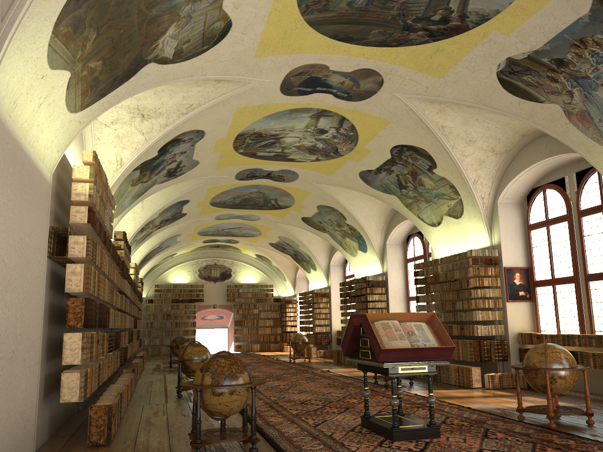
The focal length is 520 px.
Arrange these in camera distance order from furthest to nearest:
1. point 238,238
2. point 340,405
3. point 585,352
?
point 238,238, point 585,352, point 340,405

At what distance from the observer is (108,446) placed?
8.10m

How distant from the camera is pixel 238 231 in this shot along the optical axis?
3151cm

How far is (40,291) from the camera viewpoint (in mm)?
7569

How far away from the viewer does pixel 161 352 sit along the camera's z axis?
35.3 metres

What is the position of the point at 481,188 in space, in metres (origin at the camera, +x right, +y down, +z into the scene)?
(5.22, -1.39, 15.14)

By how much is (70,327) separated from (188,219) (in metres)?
17.6

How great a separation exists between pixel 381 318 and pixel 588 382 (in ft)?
25.7

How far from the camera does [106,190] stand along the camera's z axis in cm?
1075

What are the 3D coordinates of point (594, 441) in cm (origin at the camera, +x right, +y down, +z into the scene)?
(432, 302, 769)

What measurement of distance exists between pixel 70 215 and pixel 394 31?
6.95m

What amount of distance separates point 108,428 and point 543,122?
1055 cm

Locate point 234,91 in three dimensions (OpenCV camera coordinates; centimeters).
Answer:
(-155, -333, 1200)

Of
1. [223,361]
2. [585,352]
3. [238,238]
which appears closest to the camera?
[223,361]

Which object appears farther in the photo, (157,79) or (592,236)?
(592,236)

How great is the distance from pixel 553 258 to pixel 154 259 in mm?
26427

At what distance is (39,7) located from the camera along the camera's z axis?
5390mm

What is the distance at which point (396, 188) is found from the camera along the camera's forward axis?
17.9m

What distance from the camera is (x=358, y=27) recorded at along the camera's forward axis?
10169 mm

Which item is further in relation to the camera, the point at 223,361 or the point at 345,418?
the point at 345,418

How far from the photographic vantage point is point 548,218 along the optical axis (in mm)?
14484

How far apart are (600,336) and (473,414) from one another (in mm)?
4104

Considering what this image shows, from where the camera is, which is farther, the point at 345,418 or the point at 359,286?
the point at 359,286
